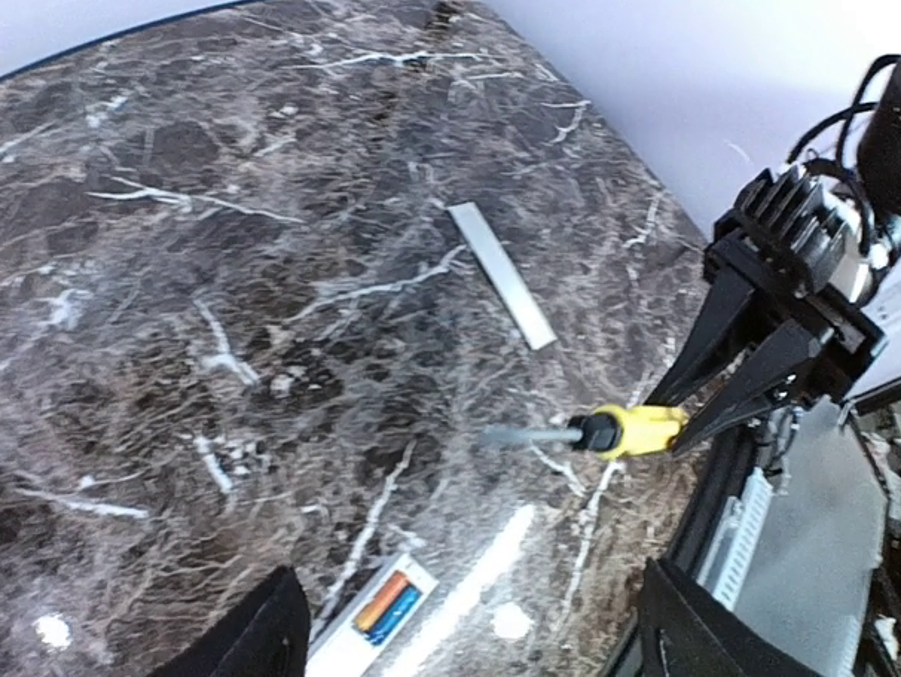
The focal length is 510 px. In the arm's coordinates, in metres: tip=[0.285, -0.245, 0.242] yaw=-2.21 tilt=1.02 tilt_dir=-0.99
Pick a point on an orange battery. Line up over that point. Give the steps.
Orange battery: pixel (397, 581)
Where the gripper would land: (286, 575)
Gap right in the image ≈ 0.064 m
Gap up in the image ≈ 0.001 m
Image right, in the arm's axes = (cos(yaw), sin(yaw)) = (cos(-2.21), sin(-2.21)) = (-0.597, -0.803)
Image up, in the arm's axes = (-sin(yaw), cos(yaw)) = (0.803, -0.597)
Move = gap right × image right + gap up × image up = 0.064 × (-0.597, -0.803) + 0.001 × (0.803, -0.597) = (-0.037, -0.052) m
Goal = tip + move = (0.285, -0.245) + (-0.037, -0.052) = (0.248, -0.297) m
Distance to move = √((-0.037)² + (-0.052)²) = 0.064 m
Lined up to begin with (within 0.02 m)? 0.064 ≥ 0.02, so no
